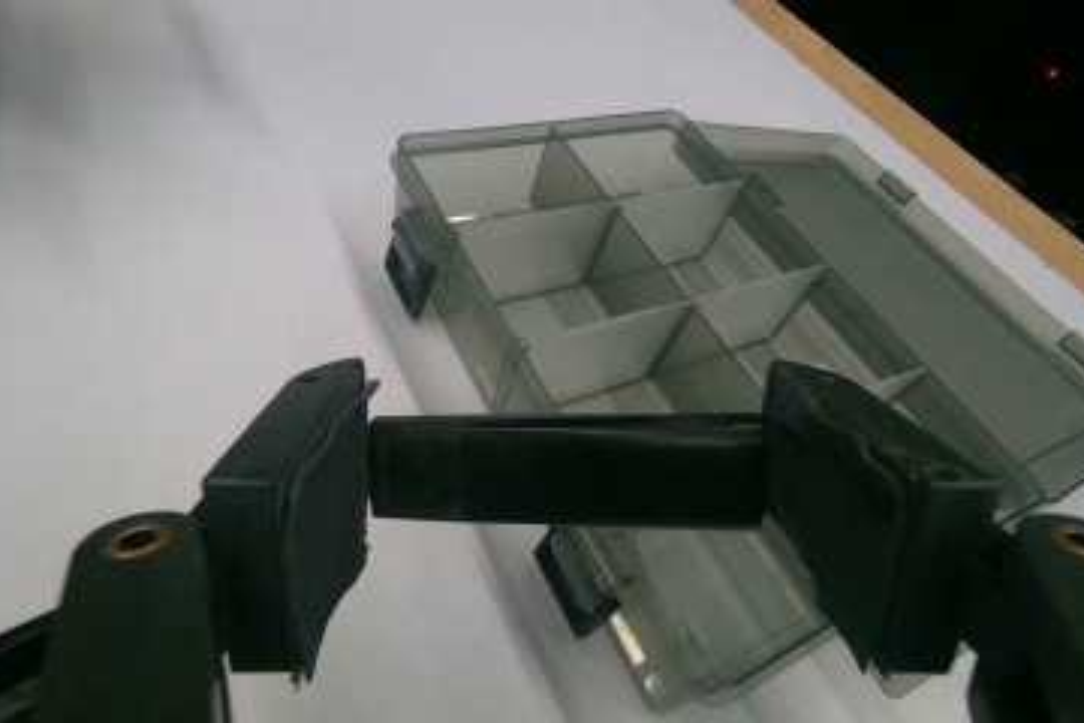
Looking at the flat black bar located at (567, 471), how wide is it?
1.4 centimeters

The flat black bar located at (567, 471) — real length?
5.2 centimeters

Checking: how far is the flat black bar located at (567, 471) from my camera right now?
8.7 centimeters

